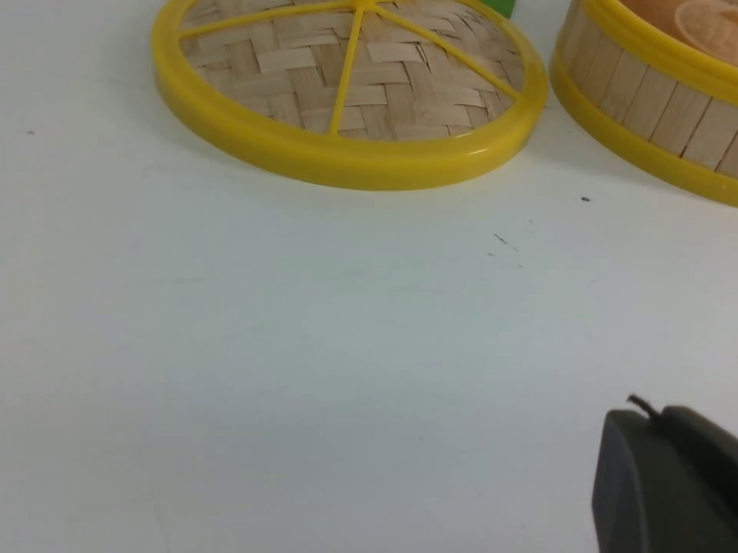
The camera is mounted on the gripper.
**I'm checking: the basket wall further than 0.87 meters from the camera? If something is missing from the image, reply "n/a".**
no

**Locate the lid with one point. If something is missing from the image, reply "n/a".**
column 344, row 84

